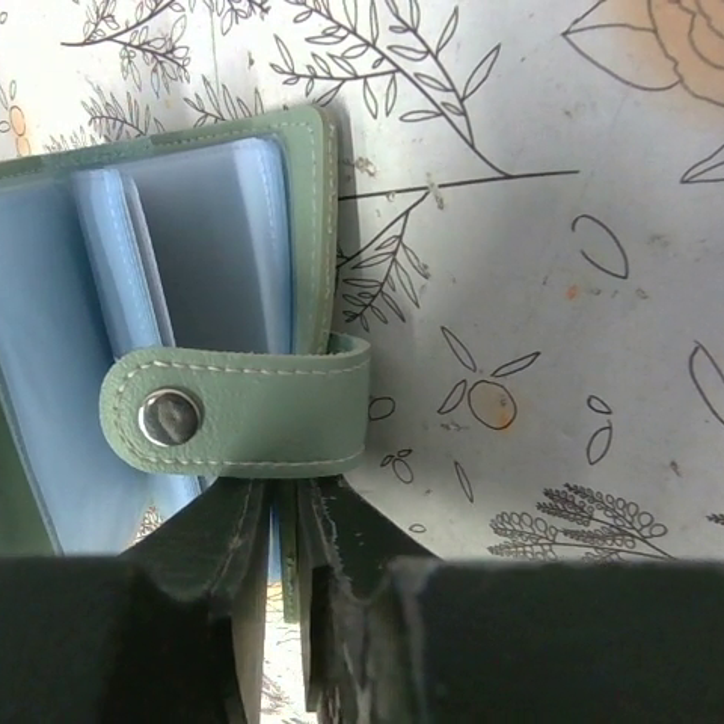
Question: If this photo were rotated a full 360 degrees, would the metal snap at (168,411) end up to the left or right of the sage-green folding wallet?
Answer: Right.

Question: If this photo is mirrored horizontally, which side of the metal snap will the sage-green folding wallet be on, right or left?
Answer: Right.

